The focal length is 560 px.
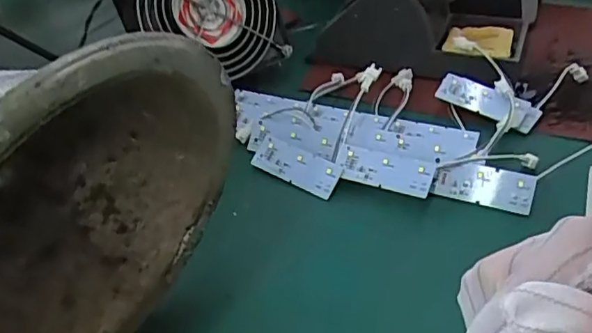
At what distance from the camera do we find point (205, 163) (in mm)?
279

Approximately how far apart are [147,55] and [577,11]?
0.525 m

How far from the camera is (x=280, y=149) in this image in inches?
15.38

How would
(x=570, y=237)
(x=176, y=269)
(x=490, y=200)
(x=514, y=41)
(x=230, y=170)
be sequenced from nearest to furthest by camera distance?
(x=570, y=237)
(x=176, y=269)
(x=490, y=200)
(x=230, y=170)
(x=514, y=41)

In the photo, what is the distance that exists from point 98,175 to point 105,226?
0.027 meters

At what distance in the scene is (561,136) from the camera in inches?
15.75

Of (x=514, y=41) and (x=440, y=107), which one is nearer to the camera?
(x=440, y=107)

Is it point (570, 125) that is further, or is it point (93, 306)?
point (570, 125)

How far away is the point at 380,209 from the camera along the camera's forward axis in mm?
360

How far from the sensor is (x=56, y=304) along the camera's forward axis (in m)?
0.271

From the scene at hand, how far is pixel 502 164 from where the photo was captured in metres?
0.349

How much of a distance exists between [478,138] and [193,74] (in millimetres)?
232

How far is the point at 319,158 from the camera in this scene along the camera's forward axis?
0.377m

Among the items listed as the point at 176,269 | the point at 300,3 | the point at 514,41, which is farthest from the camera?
the point at 300,3

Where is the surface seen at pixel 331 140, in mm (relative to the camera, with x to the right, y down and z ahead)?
(25, -18, 392)

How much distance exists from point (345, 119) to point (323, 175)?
65 mm

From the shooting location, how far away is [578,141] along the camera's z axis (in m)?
0.393

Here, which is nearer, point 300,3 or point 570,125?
point 570,125

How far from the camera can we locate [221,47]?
0.460 metres

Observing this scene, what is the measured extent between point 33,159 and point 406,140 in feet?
0.776

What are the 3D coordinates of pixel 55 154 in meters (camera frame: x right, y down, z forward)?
(-0.121, -0.006, 0.281)

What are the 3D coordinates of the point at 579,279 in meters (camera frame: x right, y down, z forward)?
(0.082, 0.033, 0.161)

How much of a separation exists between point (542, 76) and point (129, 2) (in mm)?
342
